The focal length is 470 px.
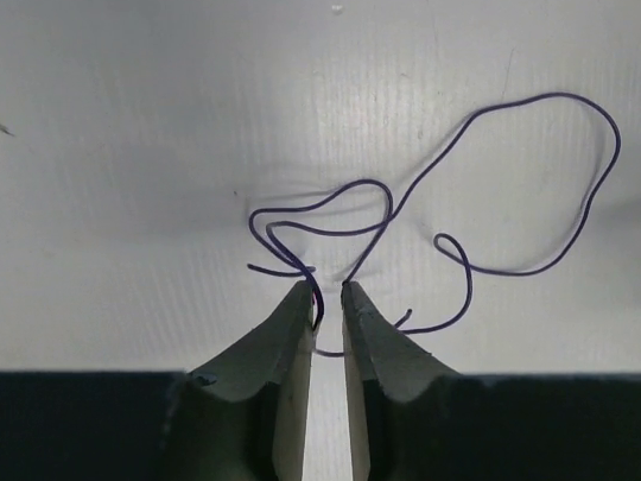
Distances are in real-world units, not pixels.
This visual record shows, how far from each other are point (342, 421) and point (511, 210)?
0.442 feet

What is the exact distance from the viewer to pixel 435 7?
0.183 metres

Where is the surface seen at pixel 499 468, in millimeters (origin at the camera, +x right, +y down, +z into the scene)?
(12, 15, 30)

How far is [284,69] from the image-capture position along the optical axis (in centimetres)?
18.3

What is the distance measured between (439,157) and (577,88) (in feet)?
0.226

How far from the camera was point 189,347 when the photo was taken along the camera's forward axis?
21.5 centimetres

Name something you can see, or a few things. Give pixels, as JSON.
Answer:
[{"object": "cable", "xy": [539, 96]}]

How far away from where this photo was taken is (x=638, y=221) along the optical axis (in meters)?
0.227

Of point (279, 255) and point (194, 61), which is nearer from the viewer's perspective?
point (194, 61)

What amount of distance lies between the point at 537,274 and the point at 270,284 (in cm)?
13.2

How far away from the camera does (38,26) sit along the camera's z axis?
0.167 m

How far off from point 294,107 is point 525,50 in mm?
101

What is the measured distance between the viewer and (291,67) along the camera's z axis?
183 mm

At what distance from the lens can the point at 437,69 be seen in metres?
0.191

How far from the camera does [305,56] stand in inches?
7.18

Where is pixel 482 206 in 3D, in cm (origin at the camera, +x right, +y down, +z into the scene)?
(7.5, -1.6, 21.3)

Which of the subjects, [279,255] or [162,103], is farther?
[279,255]
